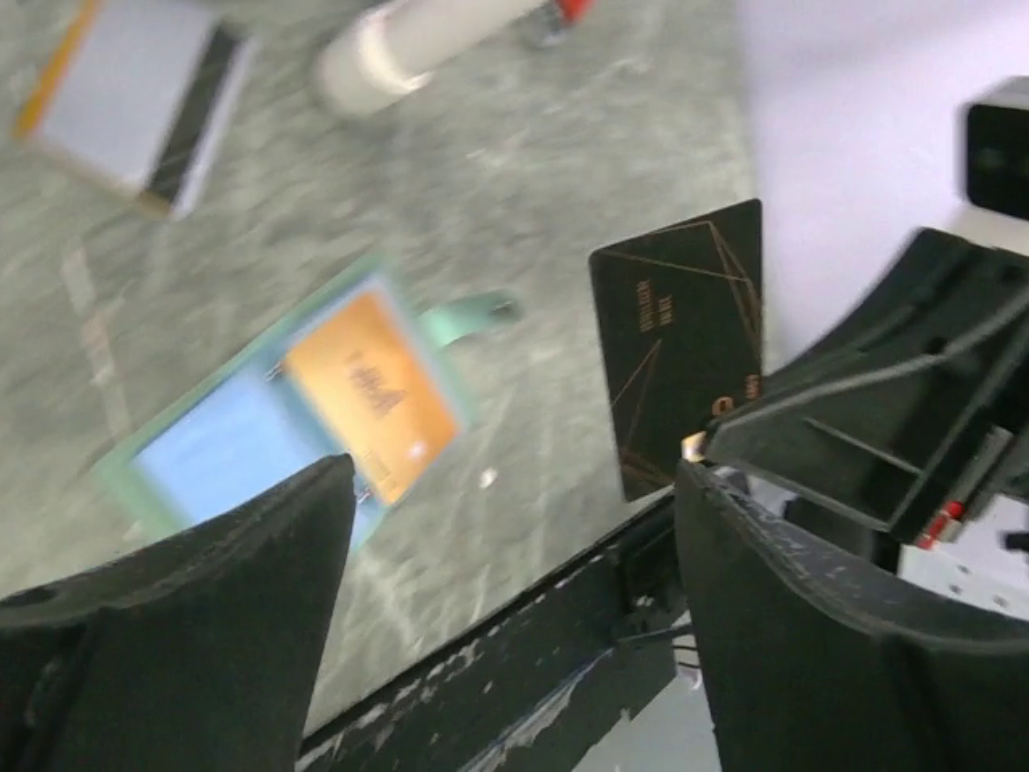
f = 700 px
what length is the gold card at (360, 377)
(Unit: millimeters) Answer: close to 85 mm
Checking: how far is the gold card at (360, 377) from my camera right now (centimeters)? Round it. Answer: Depth: 31 cm.
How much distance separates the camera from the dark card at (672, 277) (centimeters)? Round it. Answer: Somewhere near 19 cm.
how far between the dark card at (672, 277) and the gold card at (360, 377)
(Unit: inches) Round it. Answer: I'd say 7 in.
